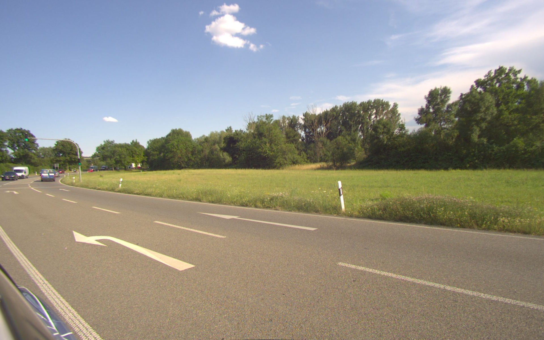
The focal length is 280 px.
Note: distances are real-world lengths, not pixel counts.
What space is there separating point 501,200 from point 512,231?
13.5ft

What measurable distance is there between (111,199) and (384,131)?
39.2 m

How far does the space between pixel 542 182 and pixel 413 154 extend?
26.2 metres

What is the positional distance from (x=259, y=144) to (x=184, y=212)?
5632cm

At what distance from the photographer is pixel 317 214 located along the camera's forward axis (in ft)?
30.0

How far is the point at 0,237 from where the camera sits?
6740mm

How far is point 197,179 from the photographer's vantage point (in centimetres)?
2844

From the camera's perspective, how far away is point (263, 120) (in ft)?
227

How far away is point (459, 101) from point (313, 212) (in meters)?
36.1

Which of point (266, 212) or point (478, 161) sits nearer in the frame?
point (266, 212)

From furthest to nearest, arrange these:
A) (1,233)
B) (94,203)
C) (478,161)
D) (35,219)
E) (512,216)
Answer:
(478,161) > (94,203) > (35,219) > (1,233) > (512,216)

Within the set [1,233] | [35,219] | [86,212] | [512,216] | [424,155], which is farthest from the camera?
[424,155]

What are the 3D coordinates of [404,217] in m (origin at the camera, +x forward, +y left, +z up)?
(7.67, -3.70, -1.28)

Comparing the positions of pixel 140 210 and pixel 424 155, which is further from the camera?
pixel 424 155

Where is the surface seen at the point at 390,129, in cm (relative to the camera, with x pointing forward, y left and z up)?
(4318, -1866, 583)

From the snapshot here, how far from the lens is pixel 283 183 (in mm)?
21178

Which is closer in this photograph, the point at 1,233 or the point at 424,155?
the point at 1,233

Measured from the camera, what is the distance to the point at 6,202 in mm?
15674

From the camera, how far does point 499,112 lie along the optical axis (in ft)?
135

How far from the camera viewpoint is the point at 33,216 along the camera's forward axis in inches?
408

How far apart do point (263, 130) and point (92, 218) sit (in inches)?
2230

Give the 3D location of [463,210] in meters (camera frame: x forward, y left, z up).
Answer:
(7.02, -4.86, -0.99)

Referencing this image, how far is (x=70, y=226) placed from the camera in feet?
26.5
